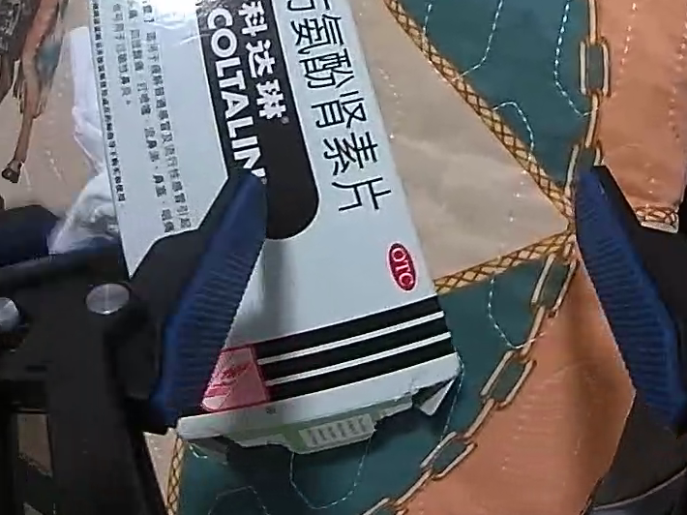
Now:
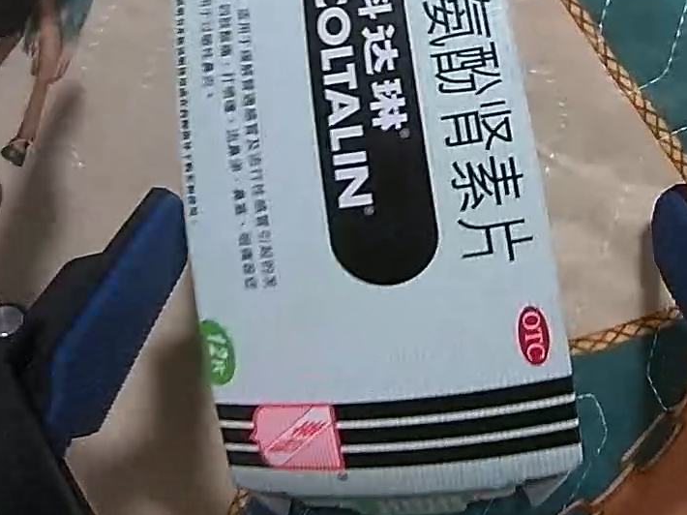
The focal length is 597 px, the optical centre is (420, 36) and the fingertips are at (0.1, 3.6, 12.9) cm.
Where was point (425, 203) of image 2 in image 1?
[305, 172]
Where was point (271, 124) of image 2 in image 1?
[180, 121]
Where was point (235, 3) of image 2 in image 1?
[144, 28]
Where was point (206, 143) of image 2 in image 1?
[128, 141]
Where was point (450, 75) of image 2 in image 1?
[315, 75]
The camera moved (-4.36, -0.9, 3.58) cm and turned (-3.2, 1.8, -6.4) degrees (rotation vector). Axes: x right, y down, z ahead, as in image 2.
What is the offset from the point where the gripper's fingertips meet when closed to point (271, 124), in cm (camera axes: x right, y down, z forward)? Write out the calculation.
In image 1: (180, 121)
Lens distortion: too large to triangulate
Estimated depth ≈ 10.9 cm
Right of the camera = (x - centre x) × depth / focal length = (271 - 420) × 10.9 / 597 = -2.7 cm
Down from the camera = (y - centre y) × depth / focal length = (124 - 36) × 10.9 / 597 = 1.6 cm
From the fingertips = (right, down, depth) - fingertips = (-2.7, 1.6, 10.9) - (0.1, 3.6, 12.9) = (-2.8, -2.0, -2.0) cm
Is that point where the fingertips would close? no
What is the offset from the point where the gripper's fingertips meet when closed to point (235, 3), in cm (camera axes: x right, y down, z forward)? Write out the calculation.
In image 1: (144, 28)
Lens distortion: too large to triangulate
Estimated depth ≈ 11.7 cm
Right of the camera = (x - centre x) × depth / focal length = (235 - 420) × 11.7 / 597 = -3.6 cm
Down from the camera = (y - centre y) × depth / focal length = (3 - 36) × 11.7 / 597 = -0.6 cm
From the fingertips = (right, down, depth) - fingertips = (-3.6, -0.6, 11.7) - (0.1, 3.6, 12.9) = (-3.7, -4.2, -1.2) cm
Is that point where the fingertips would close? no
